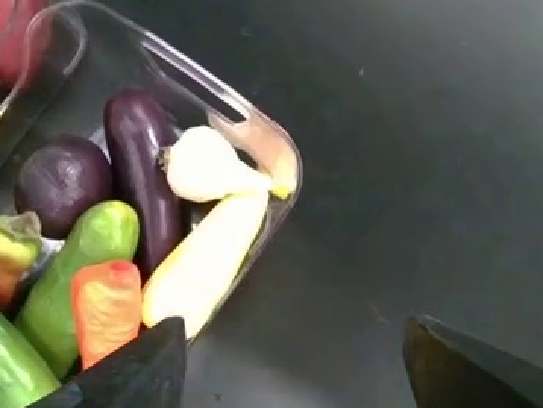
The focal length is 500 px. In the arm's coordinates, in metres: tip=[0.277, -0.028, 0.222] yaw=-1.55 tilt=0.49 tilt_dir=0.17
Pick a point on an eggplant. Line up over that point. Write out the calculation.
Eggplant: at (64, 182)
Where the gripper would land: (302, 324)
Gap right in the picture ≈ -0.141 m
Gap up in the picture ≈ 0.085 m
Picture right, in the arm's axes = (cos(yaw), sin(yaw)) = (cos(-1.55), sin(-1.55)) = (0.021, -1.000)
Picture up, in the arm's axes = (-sin(yaw), cos(yaw)) = (1.000, 0.021)
Move = gap right · picture right + gap up · picture up = -0.141 · (0.021, -1.000) + 0.085 · (1.000, 0.021) = (0.082, 0.143) m
Target = tip + move = (0.277, -0.028) + (0.082, 0.143) = (0.359, 0.115) m
Length of the move = √(0.082² + 0.143²) = 0.165 m
Lined up before moving (within 0.02 m)? 0.165 ≥ 0.02, so no
